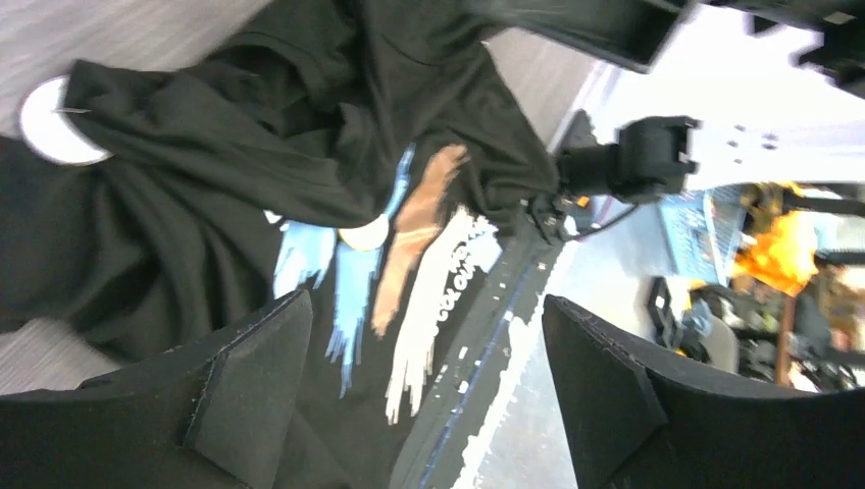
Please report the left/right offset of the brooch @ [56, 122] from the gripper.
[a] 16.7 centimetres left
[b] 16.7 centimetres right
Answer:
a
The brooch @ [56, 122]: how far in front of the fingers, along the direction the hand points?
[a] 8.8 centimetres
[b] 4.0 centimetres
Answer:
a
